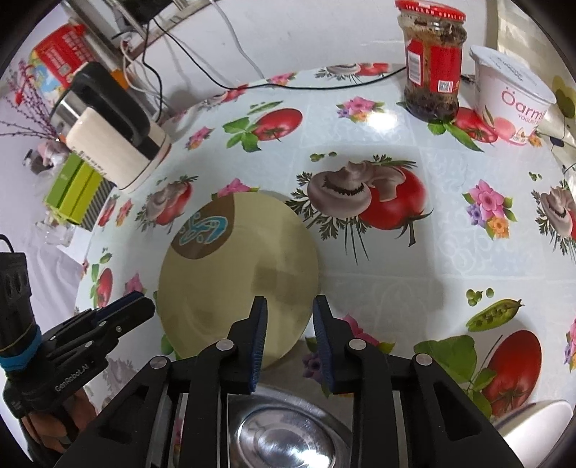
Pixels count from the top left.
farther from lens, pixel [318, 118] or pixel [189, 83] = Pixel [189, 83]
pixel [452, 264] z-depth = 12.4 centimeters
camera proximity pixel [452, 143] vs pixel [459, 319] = Pixel [459, 319]
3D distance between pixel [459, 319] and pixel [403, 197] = 10.2 centimeters
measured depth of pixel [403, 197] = 15.7 centimeters
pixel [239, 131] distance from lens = 26.5 centimeters
